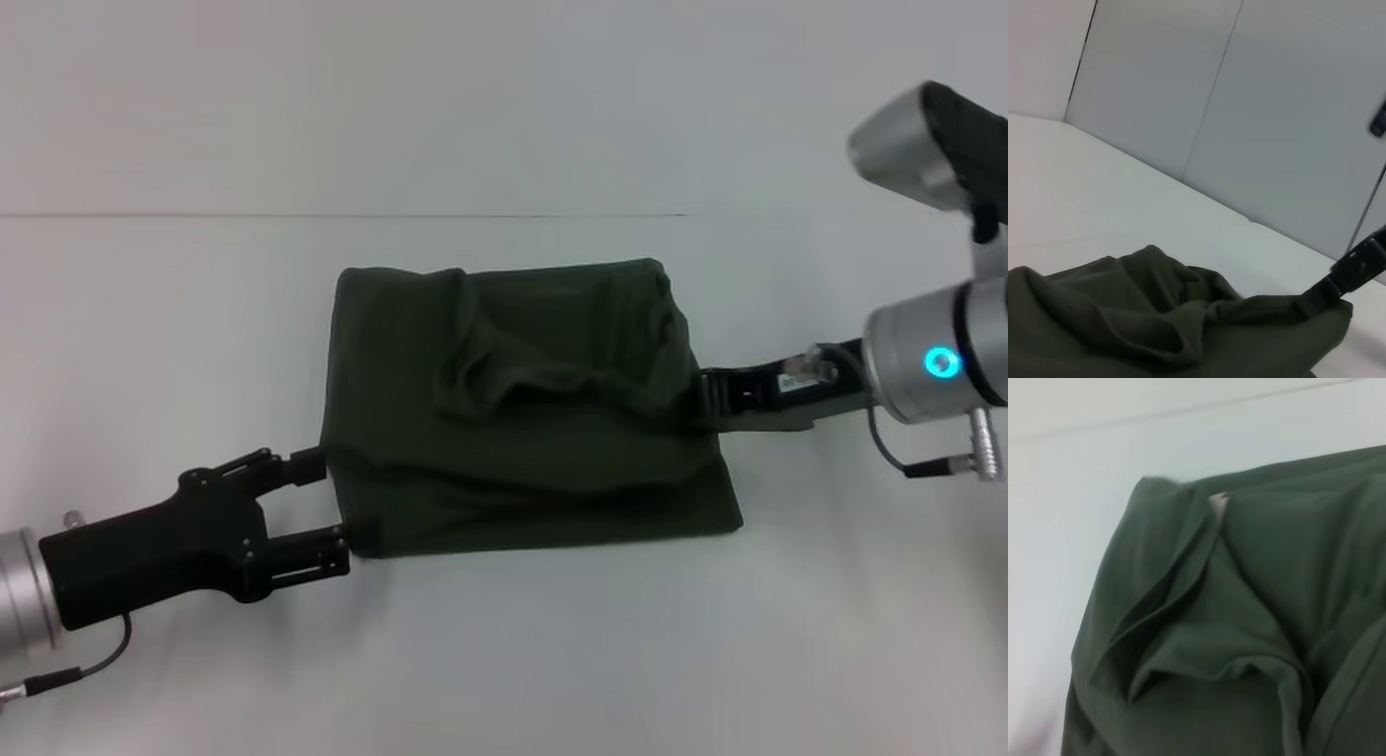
**Question:** Depth estimate for point (1280, 605), please. Tell me briefly.
**Answer:** From the lens, point (1280, 605) is about 11.6 inches away.

**Question:** Give me the direct distance from point (1261, 541) to point (1368, 395). Tell me briefly.
**Answer:** As the crow flies, point (1261, 541) to point (1368, 395) is 4.9 inches.

**Question:** What's the 3D distance point (1221, 499) to point (1280, 605)? Tell me briefly.
**Answer:** Going straight from point (1221, 499) to point (1280, 605) covers 4.3 inches.

**Question:** depth from camera for point (1247, 519)
Answer in a sentence.
**Answer:** The distance from the camera to point (1247, 519) comes out to 13.6 inches.

**Question:** Checking: how far is point (1273, 612) from my camera right now? Answer in a sentence.
**Answer:** In this image, the depth of point (1273, 612) is roughly 11.5 inches.

**Question:** farther from camera: point (1261, 541) or point (1127, 438)? Answer in a sentence.
**Answer:** Ranking point (1261, 541) and point (1127, 438) by depth, the farther comes out as point (1127, 438).

**Question:** I need the actual distance from point (1273, 612) to point (1247, 519), not the on-screen one. Answer in a sentence.
**Answer:** The real-world distance between point (1273, 612) and point (1247, 519) is approximately 3.2 inches.

